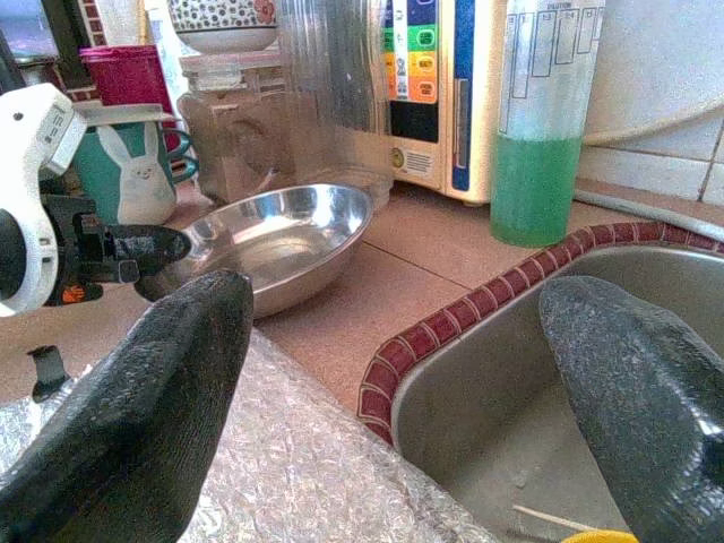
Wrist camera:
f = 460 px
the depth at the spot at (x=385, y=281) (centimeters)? Looks like 32.3 centimeters.
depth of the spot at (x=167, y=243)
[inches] 11.4 inches, roughly.
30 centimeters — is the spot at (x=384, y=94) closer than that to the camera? No.
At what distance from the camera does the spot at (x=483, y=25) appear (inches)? Maybe 12.8 inches.
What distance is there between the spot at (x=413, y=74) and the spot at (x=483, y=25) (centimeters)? Approximately 7.7 centimeters.
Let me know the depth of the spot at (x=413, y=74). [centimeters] 38.9 centimeters or so.
